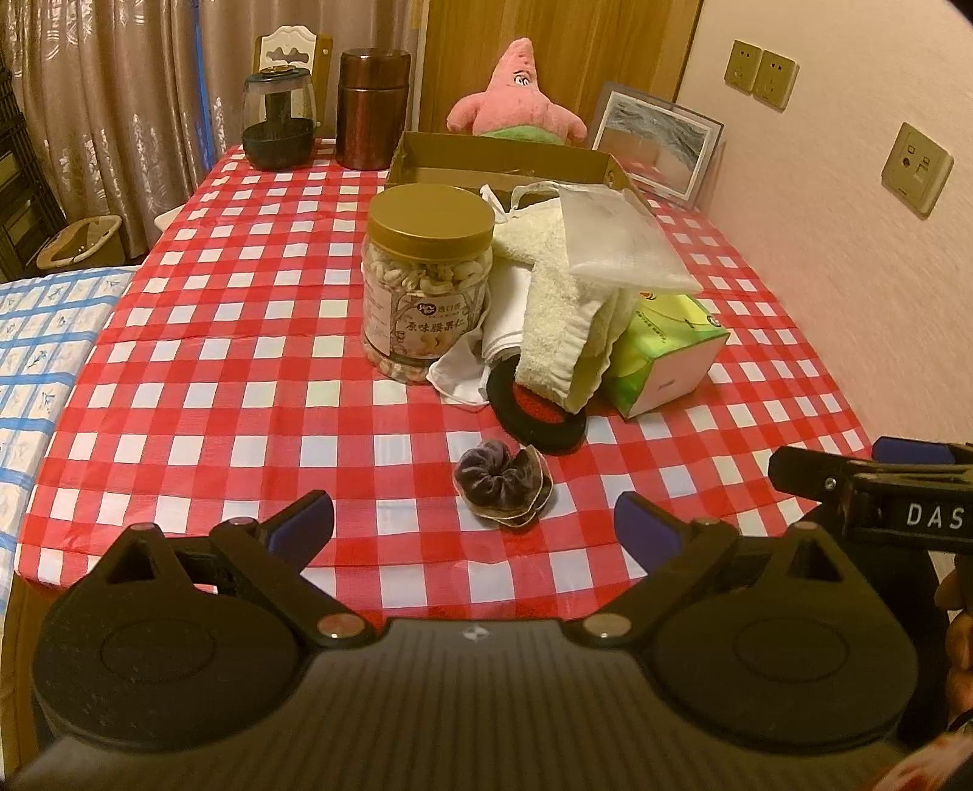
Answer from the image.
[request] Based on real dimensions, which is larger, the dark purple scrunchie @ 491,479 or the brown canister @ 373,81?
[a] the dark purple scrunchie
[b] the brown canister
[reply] b
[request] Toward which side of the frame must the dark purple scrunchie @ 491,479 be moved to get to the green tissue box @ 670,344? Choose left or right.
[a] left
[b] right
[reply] b
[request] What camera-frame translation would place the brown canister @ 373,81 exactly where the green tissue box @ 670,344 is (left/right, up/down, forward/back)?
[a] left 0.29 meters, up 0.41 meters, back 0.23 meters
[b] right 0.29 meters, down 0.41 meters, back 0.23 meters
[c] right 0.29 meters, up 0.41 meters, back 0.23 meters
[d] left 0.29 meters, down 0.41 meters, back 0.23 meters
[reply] b
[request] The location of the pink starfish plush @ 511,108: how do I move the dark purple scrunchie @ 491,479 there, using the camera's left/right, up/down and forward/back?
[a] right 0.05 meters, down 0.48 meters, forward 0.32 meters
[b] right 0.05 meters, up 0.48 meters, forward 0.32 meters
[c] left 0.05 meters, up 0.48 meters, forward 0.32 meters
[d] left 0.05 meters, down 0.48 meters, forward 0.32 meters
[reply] b
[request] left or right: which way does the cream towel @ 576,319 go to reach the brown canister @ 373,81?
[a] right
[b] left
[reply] b
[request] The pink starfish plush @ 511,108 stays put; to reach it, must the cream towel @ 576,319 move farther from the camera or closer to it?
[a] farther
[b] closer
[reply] a
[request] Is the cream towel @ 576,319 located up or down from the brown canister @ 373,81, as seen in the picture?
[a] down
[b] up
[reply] a
